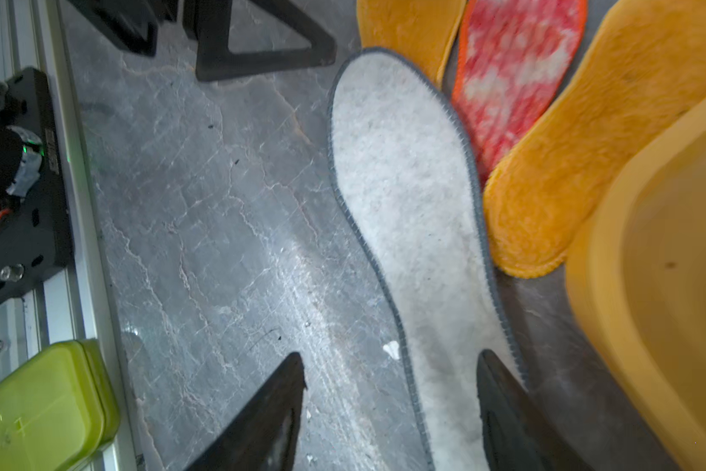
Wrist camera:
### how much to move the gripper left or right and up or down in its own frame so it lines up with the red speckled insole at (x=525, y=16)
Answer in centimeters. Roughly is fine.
9cm right, then 11cm up

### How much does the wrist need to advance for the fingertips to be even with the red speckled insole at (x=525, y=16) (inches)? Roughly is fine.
about 6in

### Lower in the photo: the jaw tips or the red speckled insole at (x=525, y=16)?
the jaw tips

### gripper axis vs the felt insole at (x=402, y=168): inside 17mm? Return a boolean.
false

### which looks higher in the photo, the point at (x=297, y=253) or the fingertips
the point at (x=297, y=253)

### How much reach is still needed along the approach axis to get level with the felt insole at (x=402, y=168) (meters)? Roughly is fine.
about 0.10m

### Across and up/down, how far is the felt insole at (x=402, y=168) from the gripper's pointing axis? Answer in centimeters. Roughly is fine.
1cm right, then 3cm up

